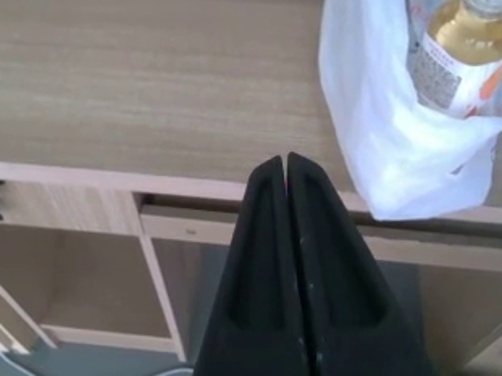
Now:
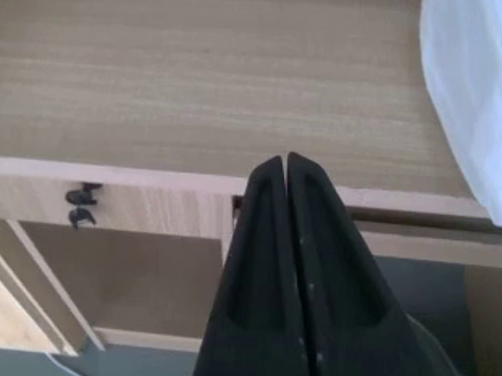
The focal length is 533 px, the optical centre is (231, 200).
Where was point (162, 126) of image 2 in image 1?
[59, 122]
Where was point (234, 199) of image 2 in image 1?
[138, 195]
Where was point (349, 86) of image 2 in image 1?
[251, 82]
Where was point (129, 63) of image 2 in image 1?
[35, 60]
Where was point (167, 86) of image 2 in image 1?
[69, 82]
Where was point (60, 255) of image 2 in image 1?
out of view
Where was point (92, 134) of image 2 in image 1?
out of view
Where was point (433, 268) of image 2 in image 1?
[387, 266]
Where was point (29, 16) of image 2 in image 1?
out of view
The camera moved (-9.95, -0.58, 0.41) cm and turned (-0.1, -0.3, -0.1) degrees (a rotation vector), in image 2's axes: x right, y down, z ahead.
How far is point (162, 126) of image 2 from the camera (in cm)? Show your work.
Same point in image 1: (59, 122)
Lens distortion: small
Without the rotation = (59, 122) rotated by (0.1, 0.3, 0.1) degrees = (62, 121)
Parallax in x = 62 - 162 = -100 px
Pixels from centre = 62 - 231 = -169 px
Depth = (focal length * move right - pixels from centre * move ahead) / parallax = (533 * (-9.95) - (-169) * 0.41) / (-100) = (-5303.35 - (-69.29)) / (-100) = -5234.06 / (-100) = 52.3 cm
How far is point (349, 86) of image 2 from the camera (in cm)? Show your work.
Same point in image 1: (251, 82)
Lens distortion: small
Without the rotation = (251, 82) rotated by (0.1, 0.3, 0.1) degrees = (254, 81)
Parallax in x = 254 - 349 = -95 px
Pixels from centre = 254 - 231 = 23 px
Depth = (focal length * move right - pixels from centre * move ahead) / parallax = (533 * (-9.95) - 23 * 0.41) / (-95) = (-5303.35 - 9.43) / (-95) = -5312.78 / (-95) = 55.9 cm
